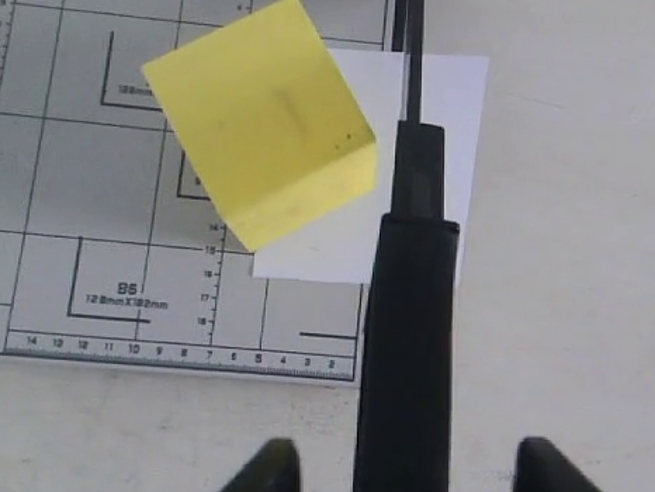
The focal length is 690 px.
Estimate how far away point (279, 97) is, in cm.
24.2
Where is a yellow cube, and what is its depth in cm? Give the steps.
Pixel: (276, 135)
Endpoints: (220, 30), (318, 216)
Apparent size = sqrt((318 - 220)^2 + (216 - 30)^2) = 210 px
Physical size ≈ 7.8 cm
Depth = focal length * physical size / apparent size = 690 * 7.8 / 210 = 25.6 cm
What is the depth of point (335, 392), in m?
0.325
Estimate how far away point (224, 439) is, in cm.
31.9
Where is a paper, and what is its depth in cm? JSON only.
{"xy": [332, 250], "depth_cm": 29.7}
